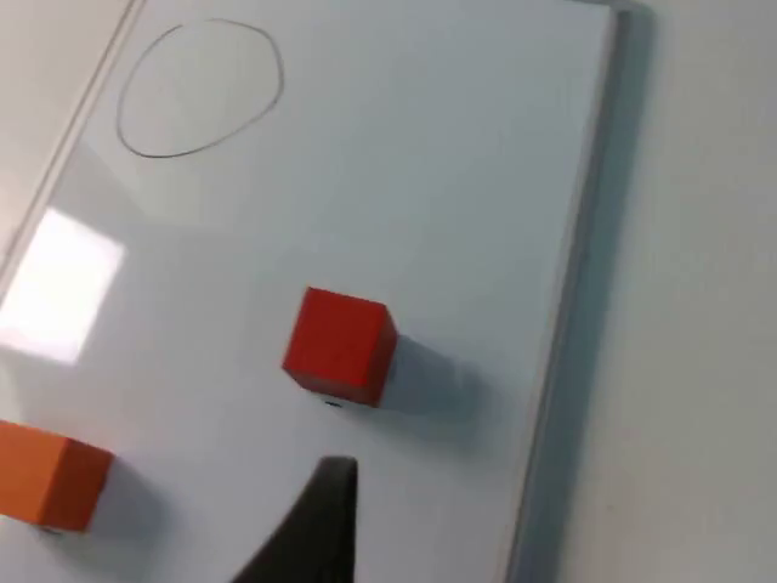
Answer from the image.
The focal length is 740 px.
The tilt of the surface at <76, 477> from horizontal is 88°.
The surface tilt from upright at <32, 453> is 88°.
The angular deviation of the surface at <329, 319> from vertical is 84°.
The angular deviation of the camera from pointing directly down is 25°.
